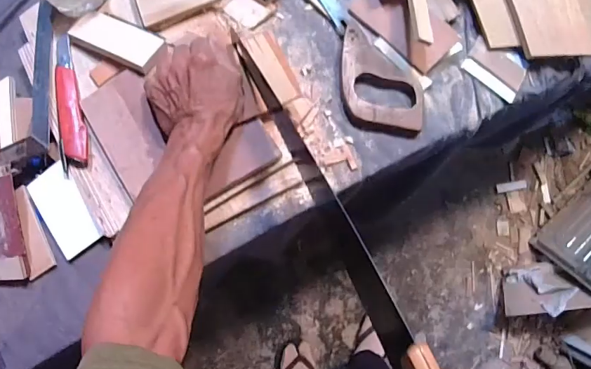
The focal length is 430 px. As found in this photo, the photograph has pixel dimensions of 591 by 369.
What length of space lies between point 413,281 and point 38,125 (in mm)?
1112

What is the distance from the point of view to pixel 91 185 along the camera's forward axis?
1.505 feet

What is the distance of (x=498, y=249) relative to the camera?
130.5cm

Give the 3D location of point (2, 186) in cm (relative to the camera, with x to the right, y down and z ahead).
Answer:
(-34.6, -1.5, 42.8)

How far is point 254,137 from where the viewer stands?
1.516ft

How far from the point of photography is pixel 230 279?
120.6cm

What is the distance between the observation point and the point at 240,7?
53.5cm

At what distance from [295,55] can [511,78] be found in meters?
0.30

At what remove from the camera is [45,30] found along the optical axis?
48.7cm

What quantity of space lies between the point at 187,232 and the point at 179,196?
0.112 ft

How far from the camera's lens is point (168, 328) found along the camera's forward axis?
0.26 metres

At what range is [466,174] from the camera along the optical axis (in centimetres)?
132.5

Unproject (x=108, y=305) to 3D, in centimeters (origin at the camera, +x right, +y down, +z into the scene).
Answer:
(-11.4, 7.0, 23.7)

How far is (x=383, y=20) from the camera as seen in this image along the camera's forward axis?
533 mm

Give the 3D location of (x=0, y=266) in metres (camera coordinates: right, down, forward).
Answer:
(-0.370, 0.086, 0.443)
